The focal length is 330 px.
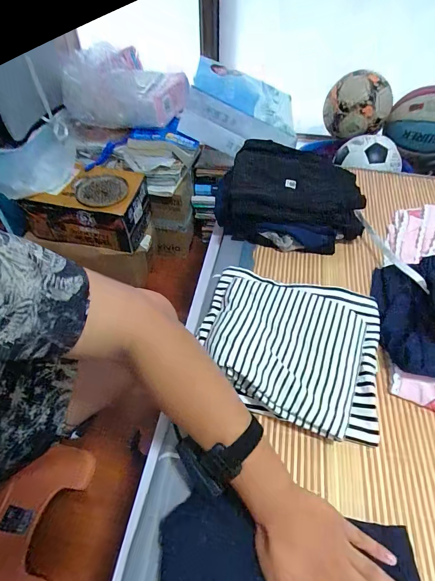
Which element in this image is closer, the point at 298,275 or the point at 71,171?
the point at 298,275

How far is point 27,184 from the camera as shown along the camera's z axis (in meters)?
0.87

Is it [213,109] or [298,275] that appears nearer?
[298,275]

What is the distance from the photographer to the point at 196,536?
1.230 ft

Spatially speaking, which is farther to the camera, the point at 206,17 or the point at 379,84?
the point at 206,17

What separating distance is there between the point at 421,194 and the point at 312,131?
594 millimetres

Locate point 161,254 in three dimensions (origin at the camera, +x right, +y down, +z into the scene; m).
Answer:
(-0.215, -0.138, 1.267)

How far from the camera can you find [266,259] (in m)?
0.68

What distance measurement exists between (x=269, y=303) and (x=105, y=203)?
0.61m

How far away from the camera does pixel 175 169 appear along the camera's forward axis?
989 mm

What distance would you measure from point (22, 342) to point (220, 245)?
0.50 m

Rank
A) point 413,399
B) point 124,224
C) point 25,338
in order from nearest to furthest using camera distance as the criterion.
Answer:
point 25,338, point 413,399, point 124,224

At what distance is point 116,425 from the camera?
0.82m

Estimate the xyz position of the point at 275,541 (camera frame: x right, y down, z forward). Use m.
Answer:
(0.058, 0.249, 0.325)

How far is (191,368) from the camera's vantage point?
345mm

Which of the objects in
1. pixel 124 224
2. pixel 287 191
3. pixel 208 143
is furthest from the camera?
pixel 208 143

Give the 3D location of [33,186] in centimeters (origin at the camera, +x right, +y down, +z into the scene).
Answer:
(-48.8, -27.6, 87.2)

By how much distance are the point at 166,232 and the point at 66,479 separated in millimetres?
795

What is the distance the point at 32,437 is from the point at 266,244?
20.13 inches

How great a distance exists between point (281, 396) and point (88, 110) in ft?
3.15

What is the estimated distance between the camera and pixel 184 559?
365 mm

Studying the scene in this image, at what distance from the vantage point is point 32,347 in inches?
10.70

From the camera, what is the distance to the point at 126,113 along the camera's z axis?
3.164 ft
